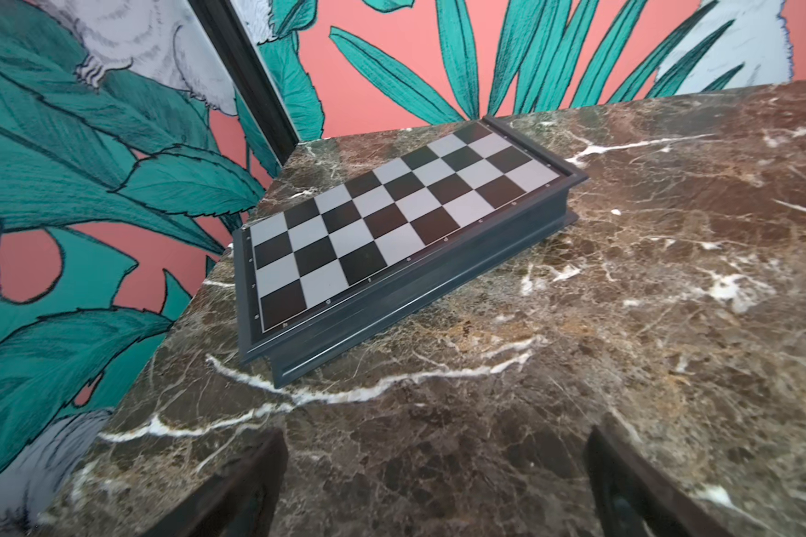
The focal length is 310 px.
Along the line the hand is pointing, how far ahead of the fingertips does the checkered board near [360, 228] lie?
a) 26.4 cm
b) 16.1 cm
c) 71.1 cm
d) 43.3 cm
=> b
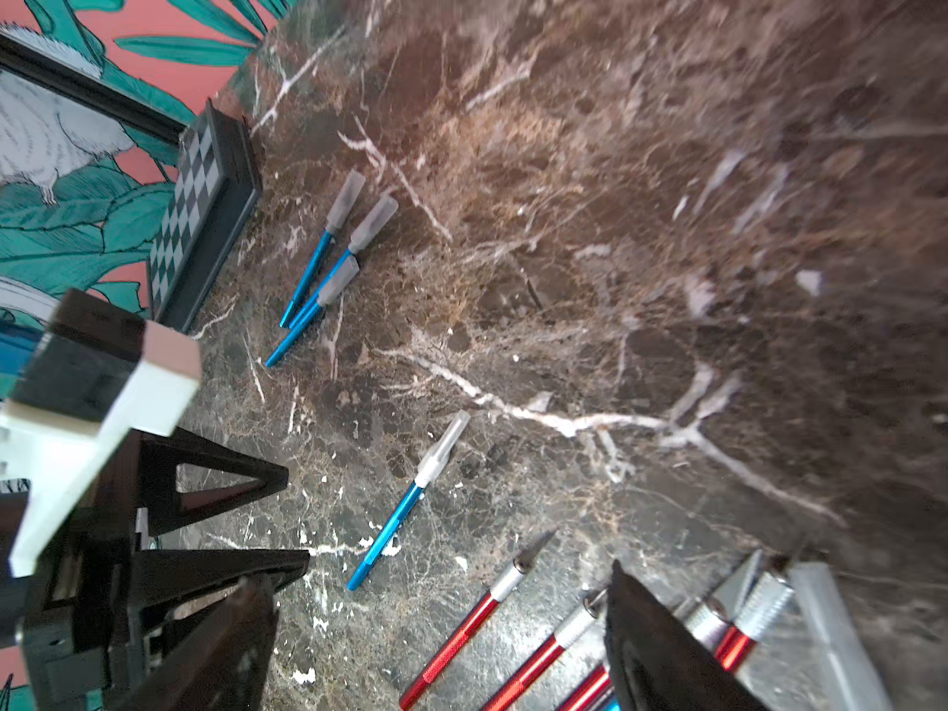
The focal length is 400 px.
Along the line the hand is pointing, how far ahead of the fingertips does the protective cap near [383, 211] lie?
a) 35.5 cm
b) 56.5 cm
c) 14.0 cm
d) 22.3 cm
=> d
